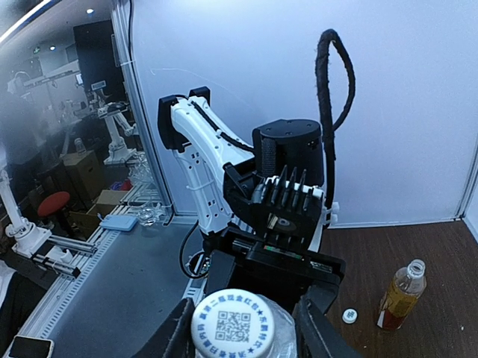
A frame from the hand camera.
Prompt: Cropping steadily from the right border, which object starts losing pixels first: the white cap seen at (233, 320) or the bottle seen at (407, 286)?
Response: the bottle

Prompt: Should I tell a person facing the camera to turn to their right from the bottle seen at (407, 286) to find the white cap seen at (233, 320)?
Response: yes

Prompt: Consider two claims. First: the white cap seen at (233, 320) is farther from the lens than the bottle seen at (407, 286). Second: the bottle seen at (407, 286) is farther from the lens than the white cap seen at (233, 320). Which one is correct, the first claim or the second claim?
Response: the second claim

